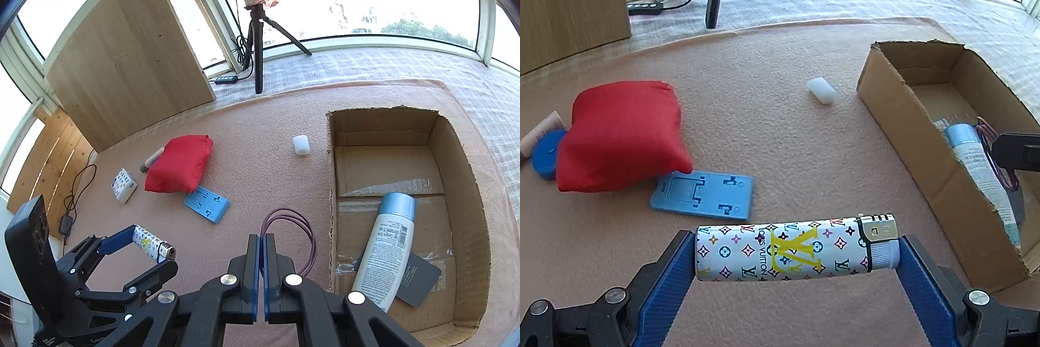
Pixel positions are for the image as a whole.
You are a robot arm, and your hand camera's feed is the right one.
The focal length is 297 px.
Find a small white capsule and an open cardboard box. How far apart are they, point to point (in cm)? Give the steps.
Small white capsule: pixel (821, 90), depth: about 29.5 cm
Open cardboard box: pixel (897, 100), depth: about 25.0 cm
Offset in the image plane: about 6.7 cm
Depth offset = 29.5 - 25.0 = 4.5 cm
Straight-line distance = sqrt(offset in the image plane^2 + depth offset^2) = sqrt(6.7^2 + 4.5^2) = 8.1 cm
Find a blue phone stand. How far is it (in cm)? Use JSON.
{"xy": [705, 194], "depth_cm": 21.0}
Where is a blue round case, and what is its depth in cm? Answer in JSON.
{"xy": [548, 156], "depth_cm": 19.3}
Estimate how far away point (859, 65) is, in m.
0.354
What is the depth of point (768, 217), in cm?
21.5
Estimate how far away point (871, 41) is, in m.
0.398
